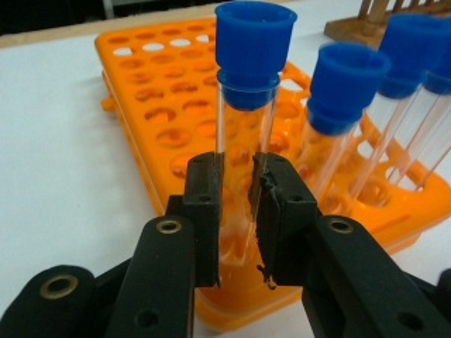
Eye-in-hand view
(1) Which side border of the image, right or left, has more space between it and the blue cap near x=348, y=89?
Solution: left
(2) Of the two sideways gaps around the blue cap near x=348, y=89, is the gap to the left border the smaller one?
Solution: no
